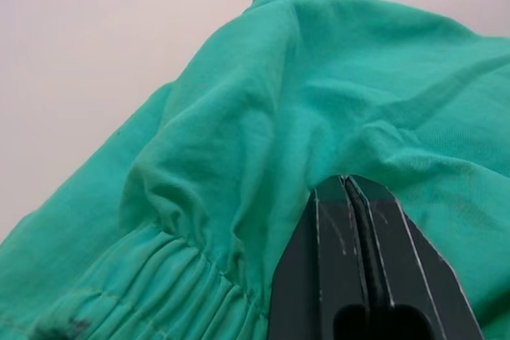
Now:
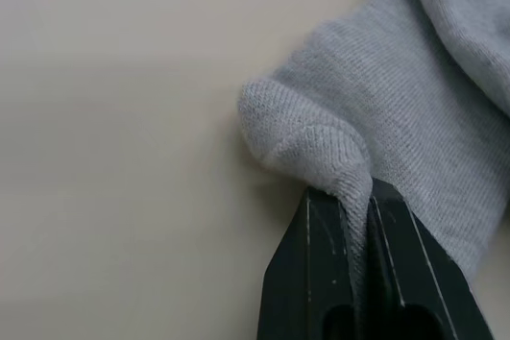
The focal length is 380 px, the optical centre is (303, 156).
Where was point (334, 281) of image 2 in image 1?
on the gripper
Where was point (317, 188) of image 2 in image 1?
on the gripper
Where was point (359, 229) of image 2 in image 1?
moved
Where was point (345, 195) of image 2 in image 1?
moved
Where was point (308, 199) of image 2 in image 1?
on the gripper
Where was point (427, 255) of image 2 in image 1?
on the gripper
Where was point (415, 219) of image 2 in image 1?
on the gripper
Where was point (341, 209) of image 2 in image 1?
on the gripper
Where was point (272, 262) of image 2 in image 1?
on the gripper
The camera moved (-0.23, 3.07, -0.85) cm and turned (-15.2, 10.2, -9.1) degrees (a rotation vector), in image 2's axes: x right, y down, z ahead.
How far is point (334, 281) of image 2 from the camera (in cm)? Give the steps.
Same point in image 1: it moves with the camera, so can't triangulate
Depth by eye ~ 6.0 cm
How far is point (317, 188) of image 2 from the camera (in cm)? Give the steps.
Same point in image 1: it moves with the camera, so can't triangulate
Depth by eye ~ 7.8 cm
